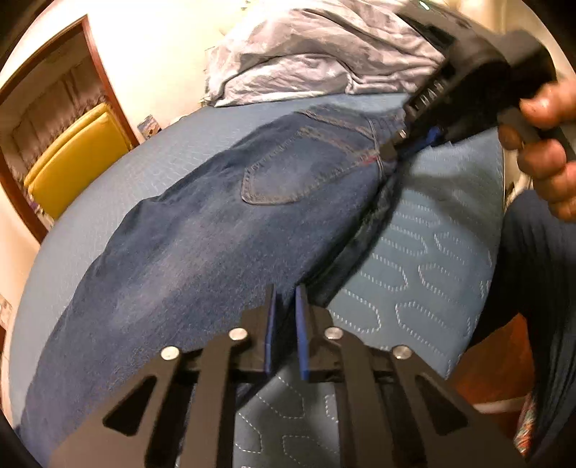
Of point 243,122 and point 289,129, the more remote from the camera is point 243,122.
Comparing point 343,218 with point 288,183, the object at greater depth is point 288,183.
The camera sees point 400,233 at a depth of 6.3 in.
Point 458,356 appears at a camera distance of 3.6 in.
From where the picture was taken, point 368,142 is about 8.8 in away.
